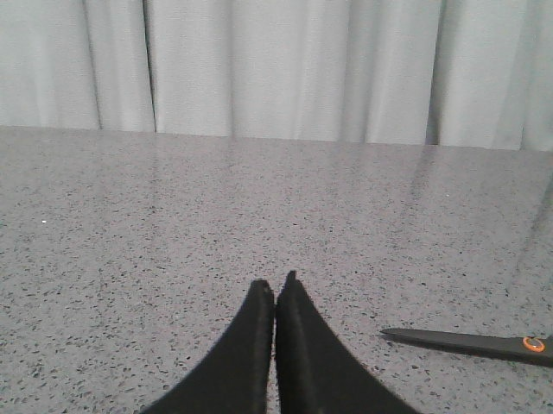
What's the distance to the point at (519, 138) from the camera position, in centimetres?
Close to 65.2 centimetres.
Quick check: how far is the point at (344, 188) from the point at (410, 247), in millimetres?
The distance is about 123 millimetres.
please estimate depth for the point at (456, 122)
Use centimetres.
About 63.1 centimetres from the camera.
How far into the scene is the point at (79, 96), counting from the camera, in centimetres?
The camera is 54.0 centimetres from the point at (79, 96).
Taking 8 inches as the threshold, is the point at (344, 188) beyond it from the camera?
yes
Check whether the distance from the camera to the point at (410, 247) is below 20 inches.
yes
